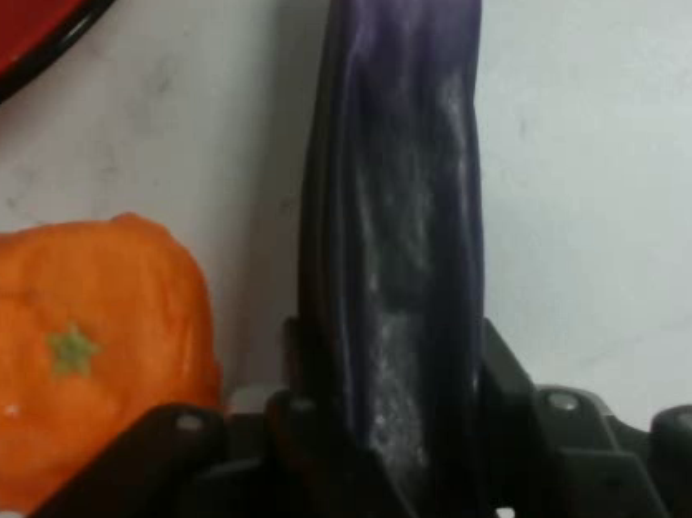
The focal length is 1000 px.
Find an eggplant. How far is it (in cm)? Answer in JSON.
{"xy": [383, 346], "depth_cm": 15.5}
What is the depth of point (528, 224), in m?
0.228
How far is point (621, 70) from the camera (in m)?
0.232
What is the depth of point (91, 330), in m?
0.186
